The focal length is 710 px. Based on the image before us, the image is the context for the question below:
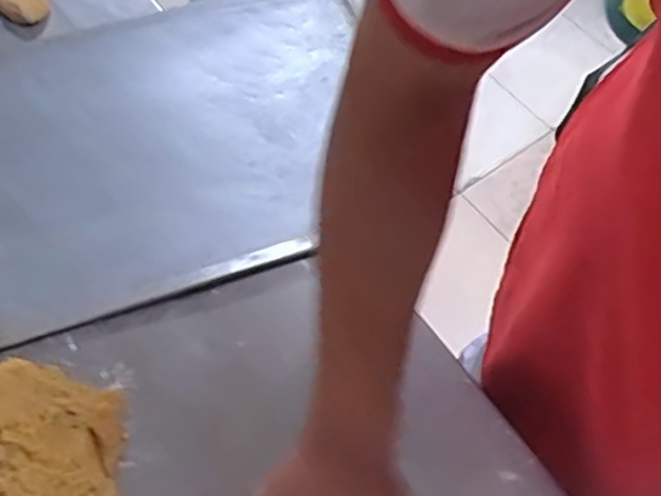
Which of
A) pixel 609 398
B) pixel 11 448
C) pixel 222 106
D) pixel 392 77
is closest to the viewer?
pixel 392 77

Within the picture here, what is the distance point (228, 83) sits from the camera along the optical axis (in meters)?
0.718

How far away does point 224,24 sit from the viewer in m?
0.750

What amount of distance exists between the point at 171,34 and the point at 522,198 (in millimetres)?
1015

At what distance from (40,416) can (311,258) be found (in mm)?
250

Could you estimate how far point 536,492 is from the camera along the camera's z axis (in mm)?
539

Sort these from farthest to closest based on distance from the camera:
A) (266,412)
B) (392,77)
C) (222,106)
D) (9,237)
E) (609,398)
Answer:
(222,106)
(9,237)
(266,412)
(609,398)
(392,77)

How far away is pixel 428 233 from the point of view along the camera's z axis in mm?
448

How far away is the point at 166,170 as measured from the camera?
0.672m

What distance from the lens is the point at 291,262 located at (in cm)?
62.7

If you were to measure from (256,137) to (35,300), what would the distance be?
0.250 meters

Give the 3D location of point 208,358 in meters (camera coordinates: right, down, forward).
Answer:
(-0.103, 0.092, 0.597)

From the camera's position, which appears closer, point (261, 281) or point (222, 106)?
point (261, 281)

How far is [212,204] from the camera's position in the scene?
2.139 feet

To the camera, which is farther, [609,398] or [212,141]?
[212,141]

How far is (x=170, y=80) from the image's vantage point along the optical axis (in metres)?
0.713

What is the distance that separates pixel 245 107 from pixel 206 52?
0.079 meters

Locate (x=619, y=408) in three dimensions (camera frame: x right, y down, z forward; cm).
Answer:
(17.2, 9.5, 43.3)

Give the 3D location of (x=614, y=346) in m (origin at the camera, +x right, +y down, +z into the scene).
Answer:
(0.163, 0.056, 0.415)

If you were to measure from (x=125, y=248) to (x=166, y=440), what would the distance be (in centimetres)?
17.7

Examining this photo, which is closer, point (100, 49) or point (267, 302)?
point (267, 302)

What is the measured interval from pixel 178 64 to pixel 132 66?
0.047 metres

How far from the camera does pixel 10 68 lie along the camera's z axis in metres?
0.743
